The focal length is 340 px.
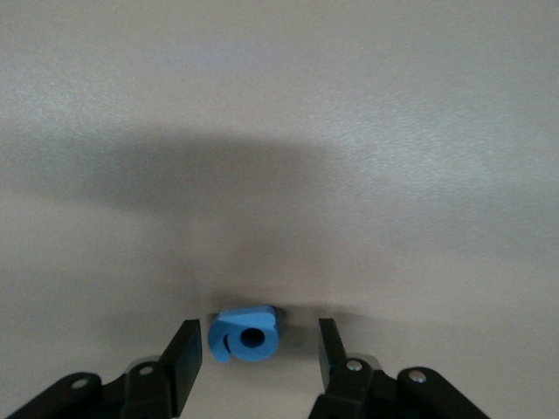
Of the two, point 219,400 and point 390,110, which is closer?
point 390,110

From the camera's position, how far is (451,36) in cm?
13.9

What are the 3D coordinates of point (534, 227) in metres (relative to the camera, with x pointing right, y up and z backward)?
(0.114, -0.007, -0.151)

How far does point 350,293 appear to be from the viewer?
0.158 metres

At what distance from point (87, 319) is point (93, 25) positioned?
13.5cm

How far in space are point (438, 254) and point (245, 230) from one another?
0.089 metres

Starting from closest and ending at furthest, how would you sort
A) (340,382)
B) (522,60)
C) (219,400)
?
(340,382) → (522,60) → (219,400)

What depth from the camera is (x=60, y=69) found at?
5.75 inches

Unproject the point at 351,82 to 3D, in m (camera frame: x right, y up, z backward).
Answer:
(0.030, 0.055, -0.143)

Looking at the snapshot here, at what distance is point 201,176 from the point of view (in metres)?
0.152

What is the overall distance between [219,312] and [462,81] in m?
0.150

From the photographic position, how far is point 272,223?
15.4 centimetres

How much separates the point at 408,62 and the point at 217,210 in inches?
4.10

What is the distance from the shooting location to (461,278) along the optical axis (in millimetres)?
156

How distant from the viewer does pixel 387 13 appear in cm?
13.8

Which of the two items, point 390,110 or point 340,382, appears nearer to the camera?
point 340,382

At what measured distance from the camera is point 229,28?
141 mm

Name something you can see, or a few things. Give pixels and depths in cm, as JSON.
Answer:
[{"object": "blue letter", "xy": [248, 337], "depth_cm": 15.9}]
